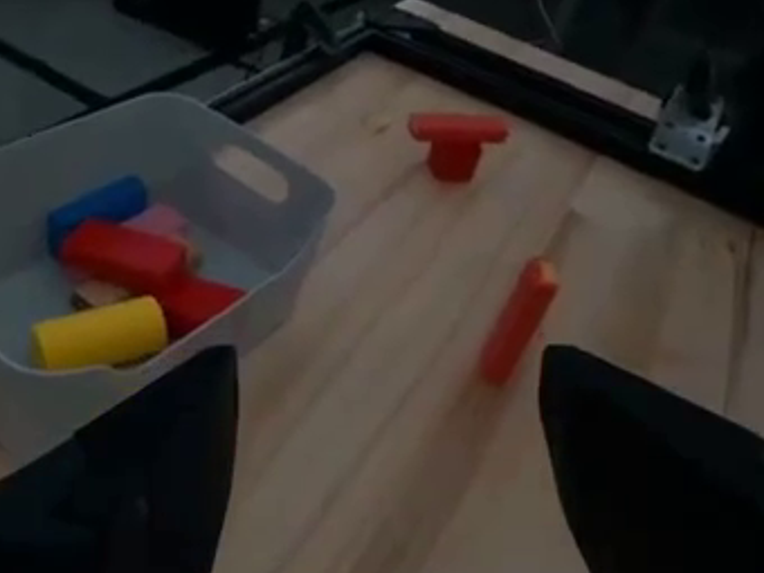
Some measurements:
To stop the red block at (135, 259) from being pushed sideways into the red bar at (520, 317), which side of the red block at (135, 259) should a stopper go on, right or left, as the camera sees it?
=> Right.
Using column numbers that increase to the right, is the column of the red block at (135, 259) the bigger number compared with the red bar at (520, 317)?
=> No.
